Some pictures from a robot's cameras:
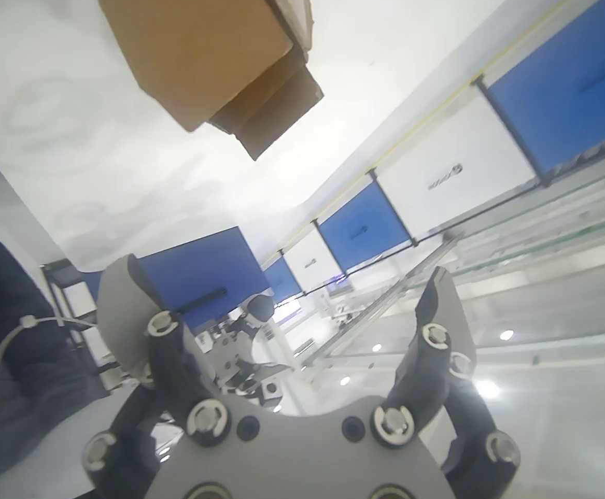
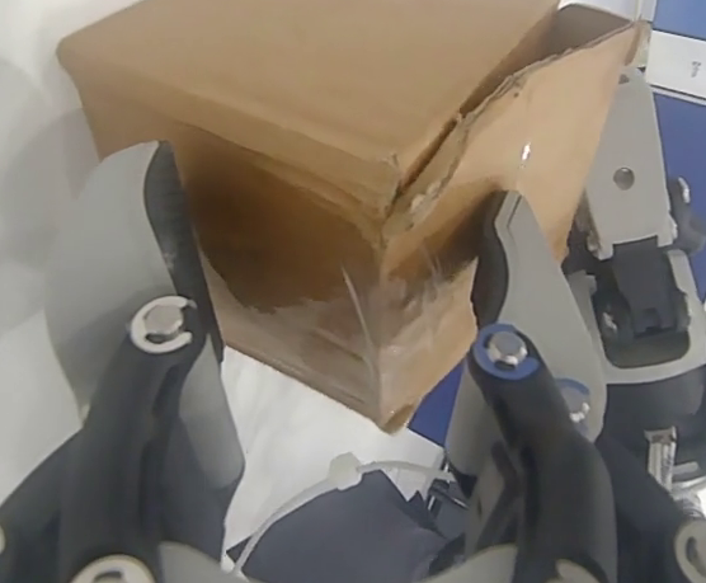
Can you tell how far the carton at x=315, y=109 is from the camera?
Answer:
0.10 m.
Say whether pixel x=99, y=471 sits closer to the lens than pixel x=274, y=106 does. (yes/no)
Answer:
Yes.
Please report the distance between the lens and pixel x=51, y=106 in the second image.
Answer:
0.12 m.
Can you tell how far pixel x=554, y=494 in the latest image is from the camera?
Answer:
0.07 m.
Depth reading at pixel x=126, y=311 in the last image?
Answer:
0.09 m.
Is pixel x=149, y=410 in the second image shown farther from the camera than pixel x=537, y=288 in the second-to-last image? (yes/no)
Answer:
No.
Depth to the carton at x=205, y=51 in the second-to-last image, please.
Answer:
0.12 m.
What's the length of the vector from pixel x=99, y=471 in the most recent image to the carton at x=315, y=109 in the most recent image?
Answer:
0.06 m.
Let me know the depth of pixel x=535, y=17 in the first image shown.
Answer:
1.63 m.
